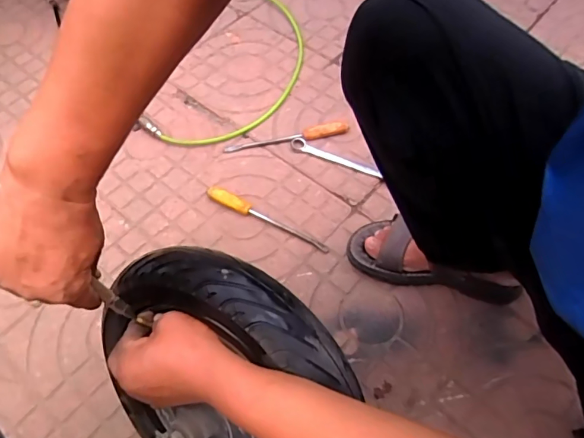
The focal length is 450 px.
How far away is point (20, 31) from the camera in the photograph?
1.20 m

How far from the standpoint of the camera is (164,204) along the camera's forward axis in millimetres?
879

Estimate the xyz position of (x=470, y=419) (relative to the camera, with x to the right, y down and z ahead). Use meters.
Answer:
(0.255, 0.285, 0.642)

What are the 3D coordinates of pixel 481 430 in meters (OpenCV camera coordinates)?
(0.266, 0.296, 0.631)

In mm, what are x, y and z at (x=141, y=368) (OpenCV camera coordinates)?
(-137, 135, 409)

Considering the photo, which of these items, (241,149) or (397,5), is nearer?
(397,5)

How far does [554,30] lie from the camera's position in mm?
1113

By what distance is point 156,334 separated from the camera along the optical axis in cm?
42.4

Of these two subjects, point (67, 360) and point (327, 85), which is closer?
point (67, 360)

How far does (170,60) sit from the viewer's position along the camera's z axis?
0.32 m

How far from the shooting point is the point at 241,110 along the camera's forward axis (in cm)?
100.8

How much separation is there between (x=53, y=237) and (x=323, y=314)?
1.583ft

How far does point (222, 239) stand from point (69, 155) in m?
0.51

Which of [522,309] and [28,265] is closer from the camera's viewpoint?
[28,265]

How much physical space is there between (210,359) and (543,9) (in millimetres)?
1242

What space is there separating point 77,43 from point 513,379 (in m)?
0.70

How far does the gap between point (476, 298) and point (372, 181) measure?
28.9 cm

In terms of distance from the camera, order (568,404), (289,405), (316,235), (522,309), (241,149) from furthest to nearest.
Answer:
(241,149) > (316,235) > (522,309) > (568,404) > (289,405)

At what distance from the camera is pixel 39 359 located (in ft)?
2.43

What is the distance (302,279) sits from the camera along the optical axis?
779 mm

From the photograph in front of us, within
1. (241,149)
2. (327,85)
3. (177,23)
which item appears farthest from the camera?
(327,85)

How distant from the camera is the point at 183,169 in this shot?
3.046 ft

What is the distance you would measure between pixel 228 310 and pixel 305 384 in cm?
9.7
